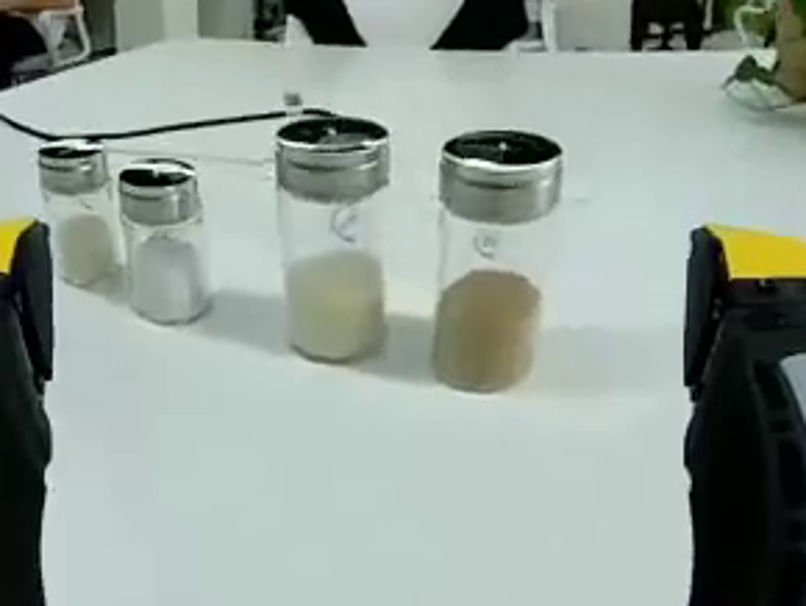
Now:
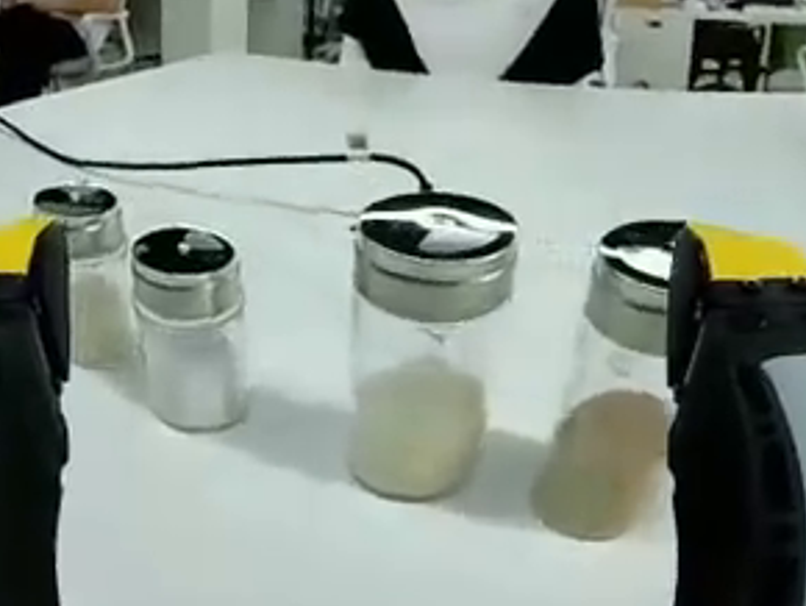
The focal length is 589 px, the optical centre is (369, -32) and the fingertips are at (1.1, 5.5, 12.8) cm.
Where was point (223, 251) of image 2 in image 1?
[186, 175]
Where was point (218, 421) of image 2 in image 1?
[186, 314]
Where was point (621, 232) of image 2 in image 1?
[472, 141]
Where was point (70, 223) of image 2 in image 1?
[67, 166]
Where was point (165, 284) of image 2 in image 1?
[142, 196]
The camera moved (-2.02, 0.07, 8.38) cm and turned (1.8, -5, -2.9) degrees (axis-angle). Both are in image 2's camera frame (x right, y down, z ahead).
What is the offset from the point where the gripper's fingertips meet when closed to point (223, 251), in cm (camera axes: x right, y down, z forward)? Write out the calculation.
Match in image 1: (186, 175)
Lens distortion: too large to triangulate
Estimated depth ~ 20.8 cm
Right of the camera ~ -5.7 cm
Down from the camera ~ 11.2 cm
Offset = (right, down, depth) - fingertips = (-5.7, 11.2, 20.8) - (1.1, 5.5, 12.8) = (-6.8, 5.7, 8.0) cm
Between the fingers? no
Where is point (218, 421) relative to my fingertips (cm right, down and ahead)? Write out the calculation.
Match in image 1: (186, 314)
Lens distortion: too large to triangulate
Estimated depth ~ 19.0 cm
Right of the camera ~ -6.4 cm
Down from the camera ~ 19.3 cm
Offset = (right, down, depth) - fingertips = (-6.4, 19.3, 19.0) - (1.1, 5.5, 12.8) = (-7.5, 13.8, 6.2) cm
Between the fingers? no
